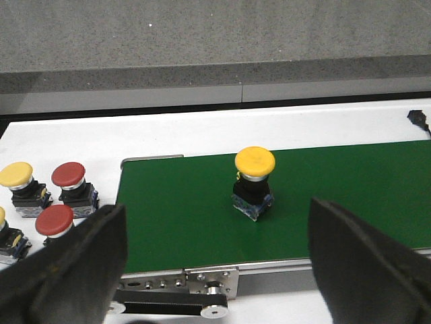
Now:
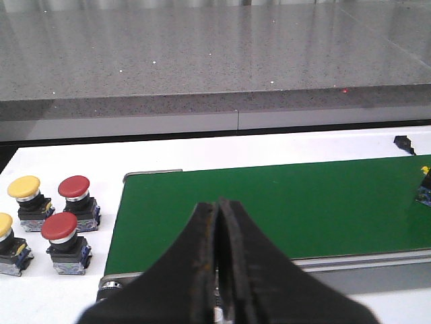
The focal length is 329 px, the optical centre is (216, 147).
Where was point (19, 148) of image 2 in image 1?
[10, 123]
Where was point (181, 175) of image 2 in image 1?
[182, 161]
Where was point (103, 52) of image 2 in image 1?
[94, 12]
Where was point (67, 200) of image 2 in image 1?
[62, 188]
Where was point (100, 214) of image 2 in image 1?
[98, 199]
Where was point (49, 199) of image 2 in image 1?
[44, 185]
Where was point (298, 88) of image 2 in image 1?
[309, 59]
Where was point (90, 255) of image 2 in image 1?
hidden
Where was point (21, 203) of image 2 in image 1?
[14, 191]
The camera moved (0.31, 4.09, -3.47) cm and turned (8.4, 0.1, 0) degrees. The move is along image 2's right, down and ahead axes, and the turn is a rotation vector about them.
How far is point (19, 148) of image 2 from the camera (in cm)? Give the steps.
Same point in image 1: (10, 123)
Lens distortion: small
With the camera's turn undone = (10, 123) rotated by (-8.4, -0.1, 0) degrees = (9, 171)
Disparity in y = 171 - 148 = 23 px
Pixels from centre = 171 - 147 = 24 px
Depth = (focal length * move down - pixels from centre * move ahead) / disparity = (329 * 4.09 - 24 * (-3.47)) / 23 = (1345.61 - (-83.28)) / 23 = 1428.89 / 23 = 62.1 cm
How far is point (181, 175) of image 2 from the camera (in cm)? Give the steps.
Same point in image 1: (182, 161)
Lens distortion: small
With the camera's turn undone = (182, 161) rotated by (-8.4, -0.1, 0) degrees = (181, 210)
Disparity in y = 210 - 175 = 35 px
Pixels from centre = 210 - 147 = 63 px
Depth = (focal length * move down - pixels from centre * move ahead) / disparity = (329 * 4.09 - 63 * (-3.47)) / 35 = (1345.61 - (-218.61)) / 35 = 1564.22 / 35 = 44.7 cm
